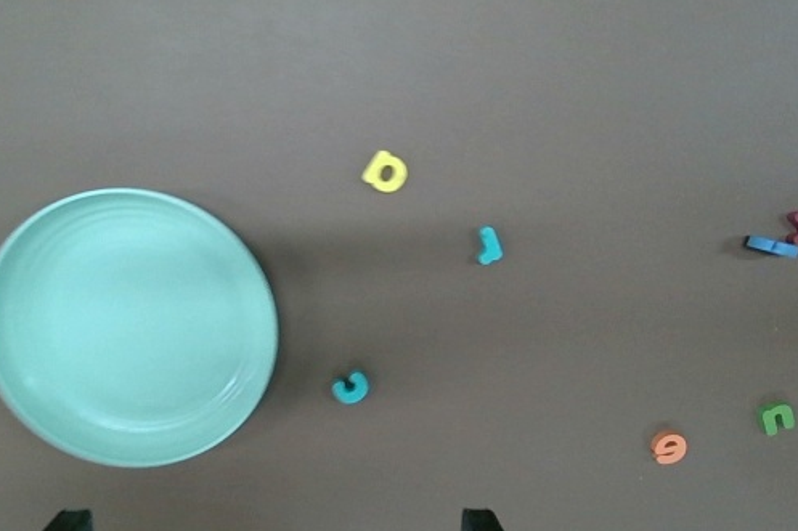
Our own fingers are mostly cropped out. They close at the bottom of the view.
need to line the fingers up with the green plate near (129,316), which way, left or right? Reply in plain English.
With the gripper as reference, the green plate sits to the left.
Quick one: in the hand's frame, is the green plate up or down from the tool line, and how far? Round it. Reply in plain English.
In tool coordinates, the vertical delta from the gripper's pointing axis to the green plate is 2 centimeters up.
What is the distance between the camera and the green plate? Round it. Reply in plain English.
The range from the camera to the green plate is 44 centimeters.
